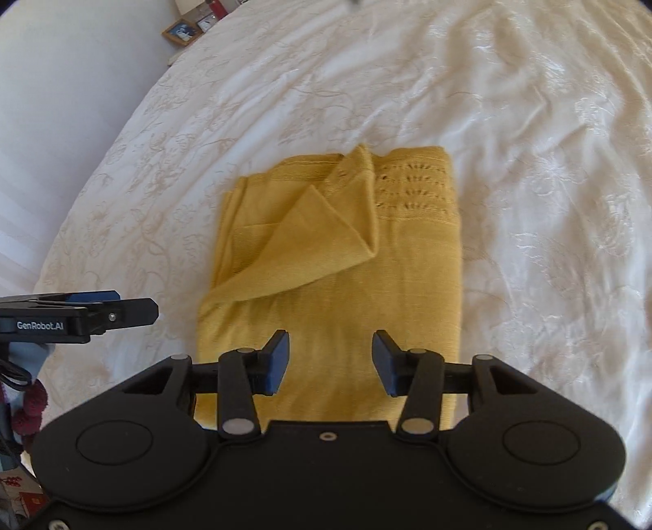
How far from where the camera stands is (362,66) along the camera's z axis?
32.5 centimetres

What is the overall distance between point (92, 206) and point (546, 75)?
2.361 feet

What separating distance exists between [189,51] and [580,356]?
3.156 ft

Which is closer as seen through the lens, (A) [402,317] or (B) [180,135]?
(A) [402,317]

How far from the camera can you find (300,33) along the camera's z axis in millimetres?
438

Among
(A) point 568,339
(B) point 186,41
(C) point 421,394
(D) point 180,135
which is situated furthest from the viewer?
(B) point 186,41

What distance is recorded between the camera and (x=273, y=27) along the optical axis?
0.505 meters

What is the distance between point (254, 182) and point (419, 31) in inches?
13.27

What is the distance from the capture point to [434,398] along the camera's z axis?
67mm

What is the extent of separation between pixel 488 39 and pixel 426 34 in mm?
93

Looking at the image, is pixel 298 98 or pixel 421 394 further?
pixel 298 98

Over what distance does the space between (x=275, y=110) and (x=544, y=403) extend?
0.387 m

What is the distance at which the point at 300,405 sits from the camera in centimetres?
18.2

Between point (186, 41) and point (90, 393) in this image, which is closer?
point (90, 393)

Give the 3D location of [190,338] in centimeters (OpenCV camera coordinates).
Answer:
(-12.8, 6.1, 25.1)

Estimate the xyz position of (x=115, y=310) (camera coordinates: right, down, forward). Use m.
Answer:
(-0.125, 0.023, 0.143)

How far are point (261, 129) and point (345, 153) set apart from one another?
0.132 m

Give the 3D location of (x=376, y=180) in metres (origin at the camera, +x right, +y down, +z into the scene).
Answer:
(0.033, -0.067, 0.216)

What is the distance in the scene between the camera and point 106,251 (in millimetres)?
364

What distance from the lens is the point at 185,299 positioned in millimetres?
270

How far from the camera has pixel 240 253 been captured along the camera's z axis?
0.254m

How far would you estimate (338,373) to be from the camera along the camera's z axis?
0.178 m

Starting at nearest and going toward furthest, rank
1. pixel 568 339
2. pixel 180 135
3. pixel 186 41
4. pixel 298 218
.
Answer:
pixel 568 339
pixel 298 218
pixel 180 135
pixel 186 41
